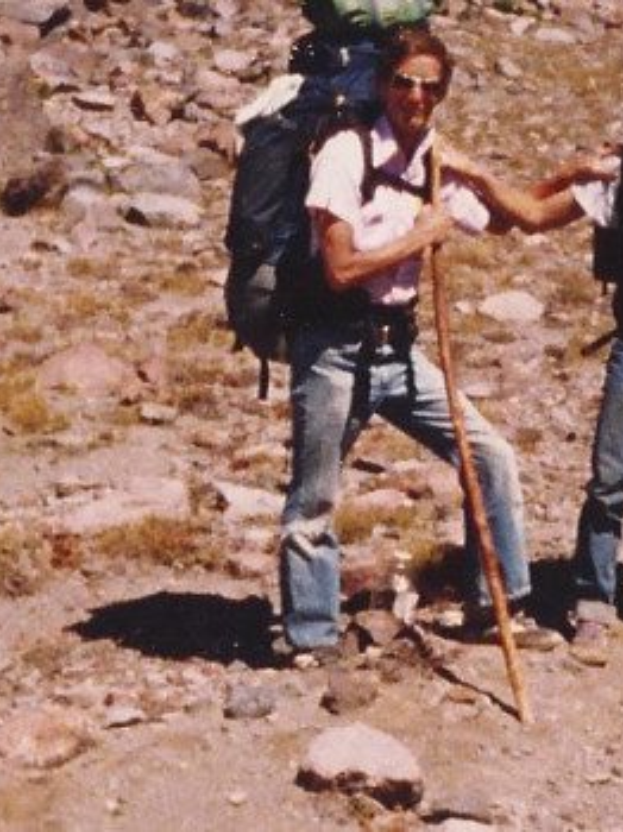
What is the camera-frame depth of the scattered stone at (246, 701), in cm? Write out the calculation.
Opposite edges: (223, 701), (276, 701)
Real span across the view: about 25.8 cm
Span in the image = 276 - 223 = 53 px
Focal length: about 1610 px
Depth = focal length * real span / span in the image = 1610 * 25.8 / 53 = 783.7 cm
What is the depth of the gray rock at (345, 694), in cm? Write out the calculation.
Opposite edges: (322, 692), (378, 691)
Real span across the view: about 26.7 cm
Span in the image = sqrt((378 - 322)^2 + (692 - 691)^2) = 56 px
Depth = focal length * real span / span in the image = 1610 * 26.7 / 56 = 767.6 cm
